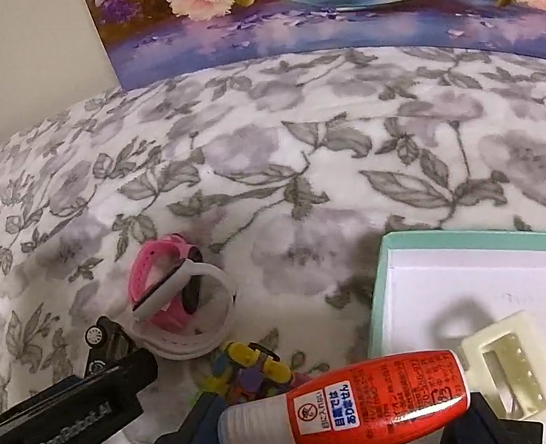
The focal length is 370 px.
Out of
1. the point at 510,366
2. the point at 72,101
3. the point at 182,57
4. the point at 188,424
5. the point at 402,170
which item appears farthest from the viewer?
the point at 72,101

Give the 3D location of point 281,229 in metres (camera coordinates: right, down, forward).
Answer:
(0.005, 0.004, 0.230)

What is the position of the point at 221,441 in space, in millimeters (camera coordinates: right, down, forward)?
(-18, 67, 100)

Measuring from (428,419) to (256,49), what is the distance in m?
0.397

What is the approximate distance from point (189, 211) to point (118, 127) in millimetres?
210

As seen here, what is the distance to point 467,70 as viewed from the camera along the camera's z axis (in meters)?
0.292

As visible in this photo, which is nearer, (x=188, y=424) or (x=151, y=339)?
(x=188, y=424)

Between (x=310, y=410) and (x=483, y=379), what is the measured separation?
8.2cm

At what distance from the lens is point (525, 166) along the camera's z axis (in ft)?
0.696

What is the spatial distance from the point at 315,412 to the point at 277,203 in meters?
0.166

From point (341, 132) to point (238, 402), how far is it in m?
0.199

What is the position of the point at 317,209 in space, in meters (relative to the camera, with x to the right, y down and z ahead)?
(0.027, -0.008, 0.229)

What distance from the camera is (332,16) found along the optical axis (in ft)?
1.114

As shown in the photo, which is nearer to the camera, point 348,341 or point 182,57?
point 348,341

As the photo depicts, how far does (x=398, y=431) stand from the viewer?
0.281ft

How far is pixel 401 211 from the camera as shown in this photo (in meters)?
0.215

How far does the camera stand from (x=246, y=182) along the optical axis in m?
0.267

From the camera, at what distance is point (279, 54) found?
38.4 centimetres

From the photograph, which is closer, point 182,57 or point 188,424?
point 188,424

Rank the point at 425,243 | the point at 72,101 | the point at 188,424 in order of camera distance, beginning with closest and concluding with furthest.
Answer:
the point at 188,424 → the point at 425,243 → the point at 72,101

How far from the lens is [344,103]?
0.972 feet

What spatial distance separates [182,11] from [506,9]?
0.335 meters

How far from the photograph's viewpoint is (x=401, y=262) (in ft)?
0.613
